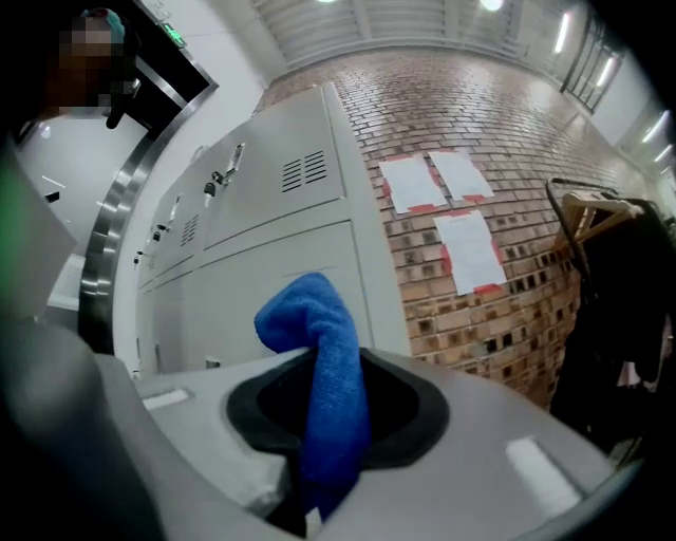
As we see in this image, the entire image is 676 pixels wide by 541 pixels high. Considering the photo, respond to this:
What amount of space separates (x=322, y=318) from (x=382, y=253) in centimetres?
8.4

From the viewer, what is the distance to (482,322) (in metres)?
0.430

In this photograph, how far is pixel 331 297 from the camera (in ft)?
0.372

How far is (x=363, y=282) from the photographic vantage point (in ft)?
0.482

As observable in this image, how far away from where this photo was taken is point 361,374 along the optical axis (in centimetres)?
8.8

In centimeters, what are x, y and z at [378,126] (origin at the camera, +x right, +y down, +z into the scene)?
(23.7, -86.0, 75.5)

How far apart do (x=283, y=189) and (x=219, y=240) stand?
140 mm

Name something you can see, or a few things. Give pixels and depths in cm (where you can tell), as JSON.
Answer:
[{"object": "blue cloth", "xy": [322, 370], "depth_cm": 8.6}, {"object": "brick wall", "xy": [475, 137]}, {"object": "coat rack", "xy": [618, 296]}]

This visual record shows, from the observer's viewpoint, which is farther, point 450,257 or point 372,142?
point 372,142

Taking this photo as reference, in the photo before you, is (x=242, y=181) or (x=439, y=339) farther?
(x=439, y=339)

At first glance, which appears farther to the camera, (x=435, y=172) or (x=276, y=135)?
(x=435, y=172)

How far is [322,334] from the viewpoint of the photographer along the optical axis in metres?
0.099

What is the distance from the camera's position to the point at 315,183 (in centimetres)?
19.5

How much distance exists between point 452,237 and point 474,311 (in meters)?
0.281

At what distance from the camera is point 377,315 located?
13.7cm

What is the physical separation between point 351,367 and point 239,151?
1.573 feet

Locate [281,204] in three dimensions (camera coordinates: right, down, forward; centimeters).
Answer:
(-7.9, -8.9, 20.3)

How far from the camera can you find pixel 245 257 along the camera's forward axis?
7.88 inches
